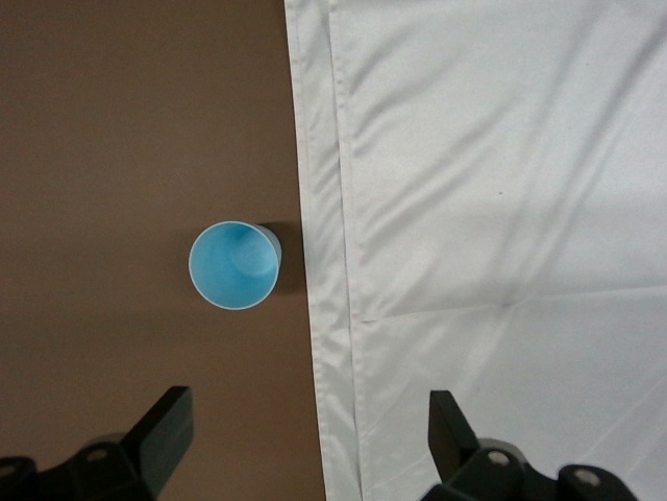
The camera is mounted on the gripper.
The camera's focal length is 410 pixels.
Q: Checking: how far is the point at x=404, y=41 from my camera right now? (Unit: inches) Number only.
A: 15.1
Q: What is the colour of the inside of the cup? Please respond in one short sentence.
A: The inside of the cup is light blue.
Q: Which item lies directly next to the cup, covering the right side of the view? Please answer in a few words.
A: A piece of fabric
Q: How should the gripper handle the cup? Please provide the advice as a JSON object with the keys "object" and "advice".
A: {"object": "cup", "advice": "Grip it gently by the sides and avoid squeezing hard enough to deform it."}
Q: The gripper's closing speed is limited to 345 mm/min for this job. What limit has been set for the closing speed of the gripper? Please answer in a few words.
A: 345 mm/min
